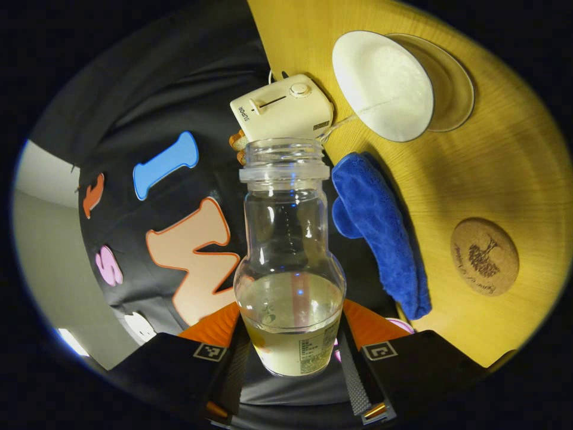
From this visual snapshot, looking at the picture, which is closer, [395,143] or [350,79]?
[350,79]

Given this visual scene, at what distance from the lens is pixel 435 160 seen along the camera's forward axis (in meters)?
0.150

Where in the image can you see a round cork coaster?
(484, 255)

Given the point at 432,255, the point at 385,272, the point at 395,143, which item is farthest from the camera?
the point at 385,272

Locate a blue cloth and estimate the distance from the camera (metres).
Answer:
(378, 233), 0.344 metres

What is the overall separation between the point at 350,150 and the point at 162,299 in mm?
830

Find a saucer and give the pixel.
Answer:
(456, 77)

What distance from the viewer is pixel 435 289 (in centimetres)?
25.5

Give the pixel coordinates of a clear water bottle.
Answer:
(289,257)

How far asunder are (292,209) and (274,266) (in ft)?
0.109

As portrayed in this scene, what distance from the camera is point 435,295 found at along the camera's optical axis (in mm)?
259

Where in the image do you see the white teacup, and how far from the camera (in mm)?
[384, 83], 97 mm

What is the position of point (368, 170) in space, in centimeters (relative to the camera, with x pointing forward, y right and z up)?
(26.5, 12.4, 7.7)

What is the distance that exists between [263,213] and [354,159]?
0.785ft

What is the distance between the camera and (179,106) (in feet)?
1.896

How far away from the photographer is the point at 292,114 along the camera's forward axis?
1.005ft

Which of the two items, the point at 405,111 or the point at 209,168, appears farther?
the point at 209,168

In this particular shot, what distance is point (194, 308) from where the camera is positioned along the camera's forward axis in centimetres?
52.3

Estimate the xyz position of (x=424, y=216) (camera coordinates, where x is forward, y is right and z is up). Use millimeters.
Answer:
(226, 199, -1)

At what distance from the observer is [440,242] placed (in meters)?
0.204

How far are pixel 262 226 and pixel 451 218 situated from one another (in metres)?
0.217

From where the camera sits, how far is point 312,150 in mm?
91
